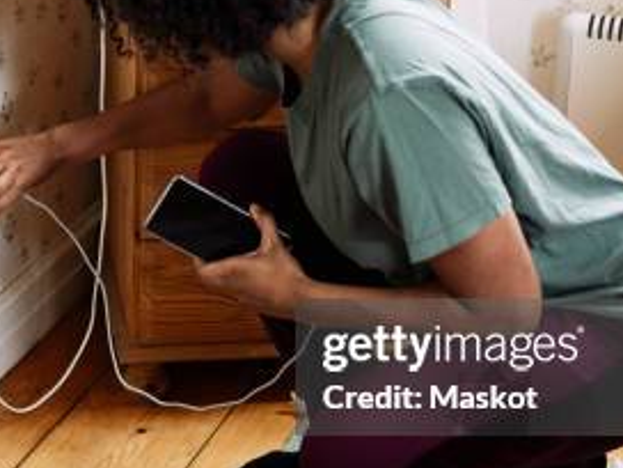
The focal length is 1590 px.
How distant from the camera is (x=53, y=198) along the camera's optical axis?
2.30 metres

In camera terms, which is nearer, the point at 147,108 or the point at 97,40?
the point at 147,108

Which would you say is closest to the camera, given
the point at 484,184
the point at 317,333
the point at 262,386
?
the point at 484,184

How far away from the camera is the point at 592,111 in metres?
2.43

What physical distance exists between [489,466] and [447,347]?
13 cm

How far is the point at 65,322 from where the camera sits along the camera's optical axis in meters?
2.37

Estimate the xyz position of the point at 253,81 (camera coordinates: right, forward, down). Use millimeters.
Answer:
(-70, 1910, -183)

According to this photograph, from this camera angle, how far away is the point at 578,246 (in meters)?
1.67

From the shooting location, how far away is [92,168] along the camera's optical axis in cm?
243

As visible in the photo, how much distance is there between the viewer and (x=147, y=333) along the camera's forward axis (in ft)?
7.10

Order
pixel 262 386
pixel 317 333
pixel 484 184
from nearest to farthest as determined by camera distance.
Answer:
pixel 484 184, pixel 317 333, pixel 262 386

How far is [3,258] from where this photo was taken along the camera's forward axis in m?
2.17

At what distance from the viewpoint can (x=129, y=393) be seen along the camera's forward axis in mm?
2214

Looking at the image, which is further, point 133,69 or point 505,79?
point 133,69

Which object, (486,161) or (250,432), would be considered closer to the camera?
(486,161)

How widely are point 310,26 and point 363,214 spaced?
0.67 ft

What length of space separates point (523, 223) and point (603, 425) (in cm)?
24

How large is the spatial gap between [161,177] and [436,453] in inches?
23.6

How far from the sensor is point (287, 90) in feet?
5.90

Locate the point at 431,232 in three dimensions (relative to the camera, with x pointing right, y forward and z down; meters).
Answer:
(0.11, 1.51, 0.00)

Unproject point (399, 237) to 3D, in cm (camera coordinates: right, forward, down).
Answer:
(9, 169, 0)

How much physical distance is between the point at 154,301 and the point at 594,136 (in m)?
0.74

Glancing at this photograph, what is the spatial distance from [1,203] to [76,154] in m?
0.11
